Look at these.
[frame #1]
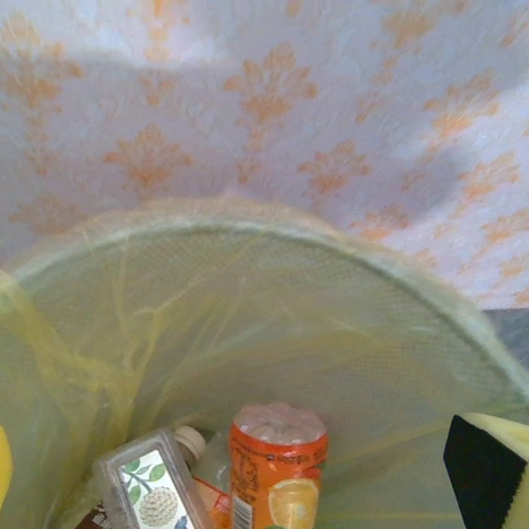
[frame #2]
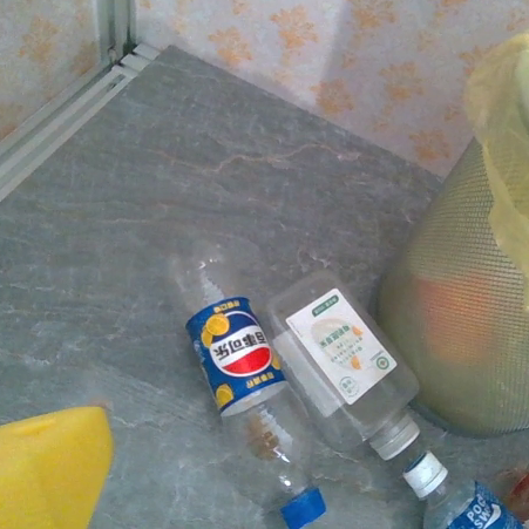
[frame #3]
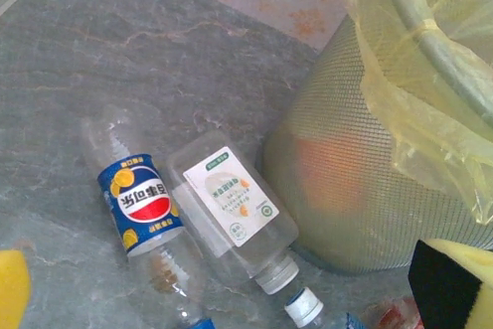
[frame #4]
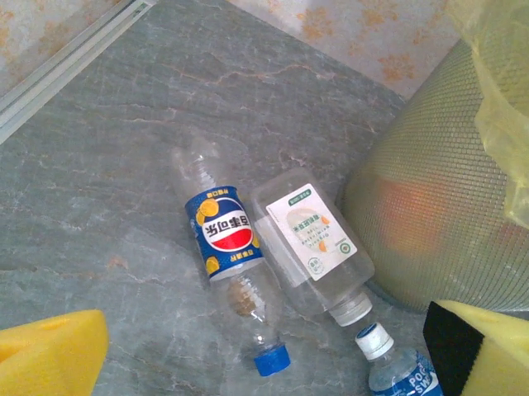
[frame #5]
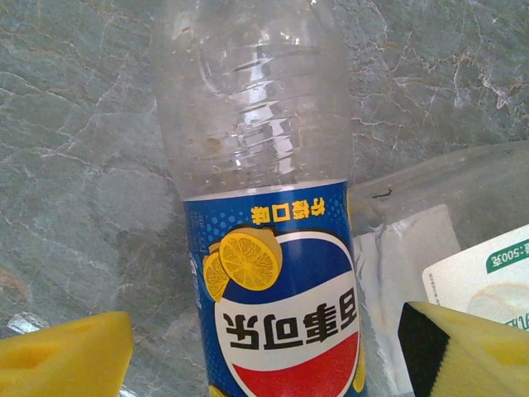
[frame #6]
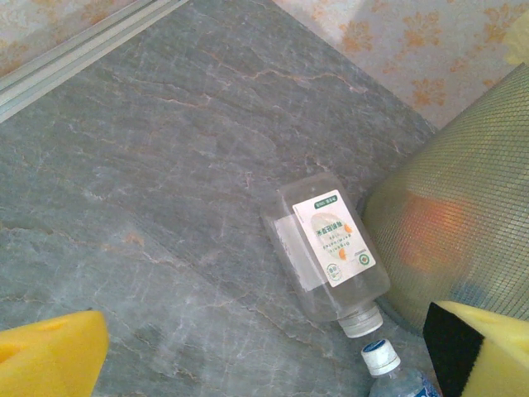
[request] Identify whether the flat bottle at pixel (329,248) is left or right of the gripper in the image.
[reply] Right, I think.
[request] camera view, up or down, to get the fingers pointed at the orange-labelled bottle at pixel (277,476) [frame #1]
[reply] Down, in its own frame.
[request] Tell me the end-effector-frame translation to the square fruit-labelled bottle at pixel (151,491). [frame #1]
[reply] 4.7 centimeters left, 17.9 centimeters down and 12.4 centimeters forward in the hand's frame.
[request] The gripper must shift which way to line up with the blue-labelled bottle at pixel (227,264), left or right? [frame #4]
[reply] That's left.
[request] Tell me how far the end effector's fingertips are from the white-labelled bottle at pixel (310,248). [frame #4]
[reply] About 23.3 centimeters straight-line.
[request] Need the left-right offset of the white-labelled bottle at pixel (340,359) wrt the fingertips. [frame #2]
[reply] Probably 0.5 centimeters right.
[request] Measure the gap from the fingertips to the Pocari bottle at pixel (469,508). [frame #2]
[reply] Around 31.3 centimeters, I'd say.
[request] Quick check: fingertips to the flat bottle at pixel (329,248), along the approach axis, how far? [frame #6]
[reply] 19.8 centimeters in the pointing direction.
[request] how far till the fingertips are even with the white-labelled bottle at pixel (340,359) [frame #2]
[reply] About 23.6 centimeters along the axis.
